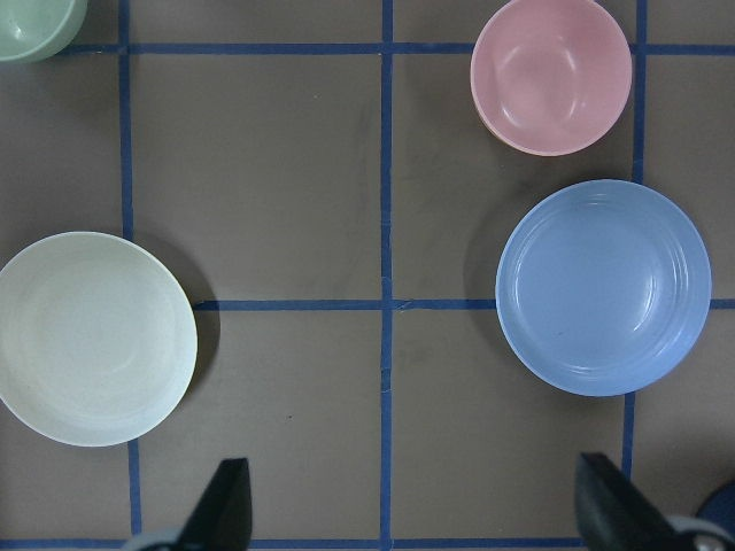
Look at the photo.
> In which direction and by how much should the end effector translate sideways to align with the blue plate at pixel [603, 284]?
Options: right: 8.3 inches | left: 8.3 inches
right: 8.3 inches
> Sideways, where's the pink plate at pixel [552, 68] compared to the fingertips?
Options: right: 6.1 inches | left: 6.1 inches
right: 6.1 inches
> Along the approach direction, how far is the blue plate at pixel [603, 284] past the fingertips?
Options: 14.0 inches | 26.4 inches
14.0 inches
